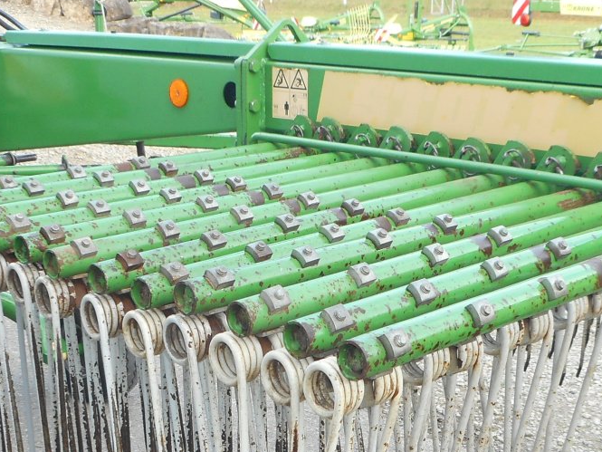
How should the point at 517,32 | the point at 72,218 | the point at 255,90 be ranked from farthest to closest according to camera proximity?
the point at 517,32 > the point at 255,90 > the point at 72,218

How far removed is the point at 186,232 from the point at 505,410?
604 millimetres

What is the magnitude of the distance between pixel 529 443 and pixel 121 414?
2.52m

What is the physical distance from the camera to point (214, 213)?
1785 millimetres

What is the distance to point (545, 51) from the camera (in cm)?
1067

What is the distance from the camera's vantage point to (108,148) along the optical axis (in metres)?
9.40

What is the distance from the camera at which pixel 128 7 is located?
16.6m

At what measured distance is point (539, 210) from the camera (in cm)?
188

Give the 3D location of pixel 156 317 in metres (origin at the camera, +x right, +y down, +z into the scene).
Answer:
(-0.21, 0.13, 1.45)

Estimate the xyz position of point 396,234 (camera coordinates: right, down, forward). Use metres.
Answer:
(0.15, 0.01, 1.62)

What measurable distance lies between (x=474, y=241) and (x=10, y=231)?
75 cm

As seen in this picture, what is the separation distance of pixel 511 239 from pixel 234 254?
0.44 meters

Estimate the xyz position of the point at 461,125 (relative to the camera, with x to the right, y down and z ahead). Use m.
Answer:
(0.34, -0.21, 2.17)

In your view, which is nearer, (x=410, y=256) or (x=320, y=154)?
(x=410, y=256)

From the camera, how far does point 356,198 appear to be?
187 centimetres

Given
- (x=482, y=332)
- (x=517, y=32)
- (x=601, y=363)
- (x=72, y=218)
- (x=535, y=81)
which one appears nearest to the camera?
(x=482, y=332)

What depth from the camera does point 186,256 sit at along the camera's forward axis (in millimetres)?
1562

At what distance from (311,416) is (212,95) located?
1.77 m

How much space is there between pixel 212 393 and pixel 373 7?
50.2 ft

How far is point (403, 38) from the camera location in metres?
13.0

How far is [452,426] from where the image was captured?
1581mm

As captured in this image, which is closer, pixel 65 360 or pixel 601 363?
pixel 65 360

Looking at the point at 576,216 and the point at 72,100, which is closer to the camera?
the point at 576,216
